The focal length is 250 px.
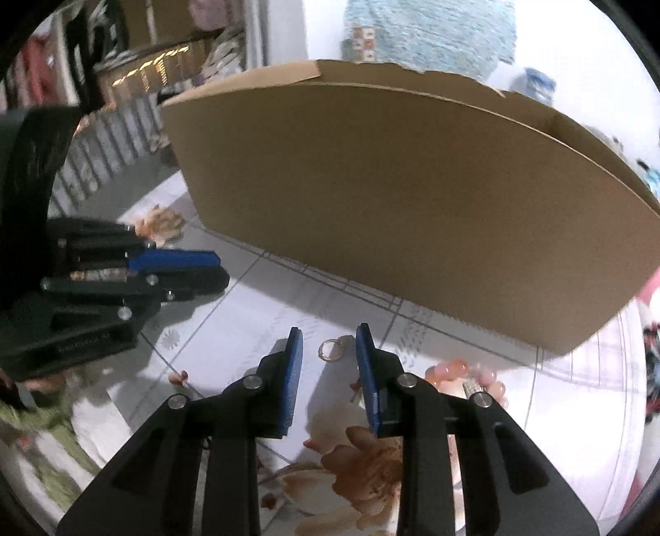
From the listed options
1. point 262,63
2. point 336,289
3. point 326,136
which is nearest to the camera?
point 326,136

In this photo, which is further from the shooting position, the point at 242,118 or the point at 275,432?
the point at 242,118

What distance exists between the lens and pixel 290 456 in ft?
0.312

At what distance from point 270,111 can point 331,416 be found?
136mm

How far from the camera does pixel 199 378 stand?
12.1 cm

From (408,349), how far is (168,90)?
2.824 metres

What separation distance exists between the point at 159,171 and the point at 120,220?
5.549 ft

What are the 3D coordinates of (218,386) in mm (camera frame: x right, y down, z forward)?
(-59, 61, 119)

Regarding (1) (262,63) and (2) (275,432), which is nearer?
(2) (275,432)

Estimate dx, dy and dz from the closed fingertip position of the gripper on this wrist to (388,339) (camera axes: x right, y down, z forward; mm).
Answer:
(32, 0, 3)

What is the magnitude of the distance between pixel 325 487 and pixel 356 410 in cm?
4.2

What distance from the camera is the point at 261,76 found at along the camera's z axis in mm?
176

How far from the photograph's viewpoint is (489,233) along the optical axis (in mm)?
79

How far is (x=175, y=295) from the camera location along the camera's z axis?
11.8 centimetres

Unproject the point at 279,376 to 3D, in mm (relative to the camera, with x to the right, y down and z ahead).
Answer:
(-16, 36, 81)

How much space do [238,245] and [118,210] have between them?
1.672 meters

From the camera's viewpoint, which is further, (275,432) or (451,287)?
(451,287)

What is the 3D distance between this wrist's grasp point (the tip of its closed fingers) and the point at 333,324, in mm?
14

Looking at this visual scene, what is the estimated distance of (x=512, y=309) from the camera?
0.098m

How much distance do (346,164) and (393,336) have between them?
9.2 cm

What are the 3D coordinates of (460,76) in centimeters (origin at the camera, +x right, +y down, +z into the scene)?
(13.7, -20.2, 17.4)

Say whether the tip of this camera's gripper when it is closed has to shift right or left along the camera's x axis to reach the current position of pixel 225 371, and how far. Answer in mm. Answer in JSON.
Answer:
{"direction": "left", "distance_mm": 57}

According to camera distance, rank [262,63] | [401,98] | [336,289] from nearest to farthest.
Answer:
[401,98] < [336,289] < [262,63]

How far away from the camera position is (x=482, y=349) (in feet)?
0.398

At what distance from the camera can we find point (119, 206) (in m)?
1.220

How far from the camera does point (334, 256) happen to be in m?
0.137

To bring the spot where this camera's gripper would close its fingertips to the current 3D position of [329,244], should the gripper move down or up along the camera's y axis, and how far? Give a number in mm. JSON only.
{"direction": "up", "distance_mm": 51}
